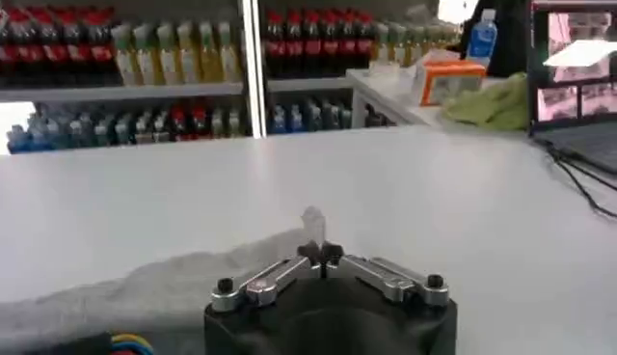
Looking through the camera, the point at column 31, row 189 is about 407 millimeters away.
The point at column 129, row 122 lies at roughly 1274 millimeters from the camera.
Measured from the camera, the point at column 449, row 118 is 677 millimeters away.
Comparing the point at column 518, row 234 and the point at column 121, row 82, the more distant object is the point at column 121, row 82.
